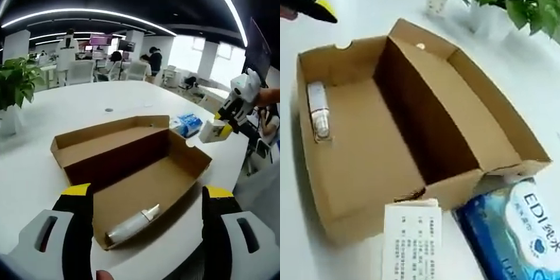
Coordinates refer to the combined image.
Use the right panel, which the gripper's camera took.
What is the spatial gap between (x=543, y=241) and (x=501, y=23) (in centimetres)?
63.7

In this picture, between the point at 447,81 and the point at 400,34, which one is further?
the point at 400,34

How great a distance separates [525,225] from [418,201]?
15.6 cm

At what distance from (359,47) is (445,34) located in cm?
34.6

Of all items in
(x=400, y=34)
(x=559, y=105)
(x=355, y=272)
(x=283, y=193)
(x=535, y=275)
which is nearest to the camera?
(x=535, y=275)

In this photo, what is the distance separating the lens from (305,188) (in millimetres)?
256

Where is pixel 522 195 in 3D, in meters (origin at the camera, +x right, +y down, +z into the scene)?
(0.114, 0.056, 0.225)

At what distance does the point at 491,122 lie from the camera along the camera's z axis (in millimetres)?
340

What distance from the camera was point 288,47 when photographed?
49.1 cm

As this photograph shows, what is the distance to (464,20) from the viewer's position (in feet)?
2.431

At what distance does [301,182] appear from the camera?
261 millimetres

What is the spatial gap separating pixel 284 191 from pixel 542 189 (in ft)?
1.244

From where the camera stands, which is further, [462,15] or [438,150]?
[462,15]

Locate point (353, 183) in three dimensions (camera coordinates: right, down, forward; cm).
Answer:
(-8.3, 5.2, 26.8)

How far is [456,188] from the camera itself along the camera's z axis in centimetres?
20.7

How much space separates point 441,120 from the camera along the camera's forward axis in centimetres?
26.1

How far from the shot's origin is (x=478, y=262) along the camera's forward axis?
0.229 m

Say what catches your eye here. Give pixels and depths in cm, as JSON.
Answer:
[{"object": "worktop", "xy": [289, 230], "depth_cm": 21.8}, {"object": "shoe box", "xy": [412, 123], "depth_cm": 33.3}]
